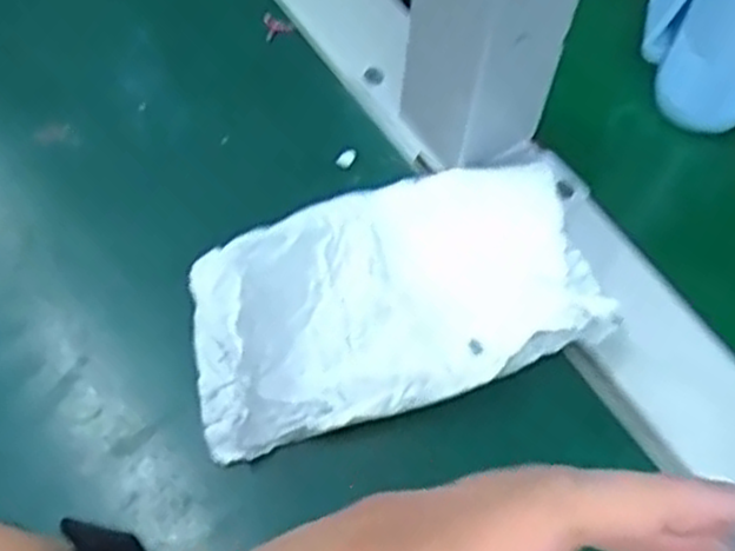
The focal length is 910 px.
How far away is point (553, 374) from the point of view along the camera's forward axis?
31.3 centimetres

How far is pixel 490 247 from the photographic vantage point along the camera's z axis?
0.323 meters

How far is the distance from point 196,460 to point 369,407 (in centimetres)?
6.0

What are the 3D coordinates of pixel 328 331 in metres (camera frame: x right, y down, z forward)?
(-0.014, 0.019, 0.312)

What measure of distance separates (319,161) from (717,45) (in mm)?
149

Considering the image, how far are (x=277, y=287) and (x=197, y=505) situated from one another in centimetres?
7.6

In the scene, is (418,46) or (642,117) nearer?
(418,46)

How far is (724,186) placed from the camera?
40.0 cm

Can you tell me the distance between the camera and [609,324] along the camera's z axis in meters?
0.319

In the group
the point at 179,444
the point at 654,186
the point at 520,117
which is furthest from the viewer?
the point at 654,186

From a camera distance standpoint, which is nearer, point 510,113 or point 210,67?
point 510,113

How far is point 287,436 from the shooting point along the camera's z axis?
11.64 inches

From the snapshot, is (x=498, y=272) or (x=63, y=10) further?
(x=63, y=10)

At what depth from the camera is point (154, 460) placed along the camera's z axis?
29.6cm

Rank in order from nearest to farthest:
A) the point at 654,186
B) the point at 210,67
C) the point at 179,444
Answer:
the point at 179,444 → the point at 210,67 → the point at 654,186

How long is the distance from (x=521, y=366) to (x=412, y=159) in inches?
3.67

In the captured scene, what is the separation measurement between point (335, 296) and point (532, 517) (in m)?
0.145

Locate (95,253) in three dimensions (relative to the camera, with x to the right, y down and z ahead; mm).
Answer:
(-101, -8, 331)

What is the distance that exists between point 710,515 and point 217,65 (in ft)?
0.855

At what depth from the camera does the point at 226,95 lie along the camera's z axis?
0.365m

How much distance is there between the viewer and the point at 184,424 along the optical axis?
300mm

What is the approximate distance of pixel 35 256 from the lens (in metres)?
0.332

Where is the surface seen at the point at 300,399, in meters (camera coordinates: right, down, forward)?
(-0.022, 0.041, 0.299)
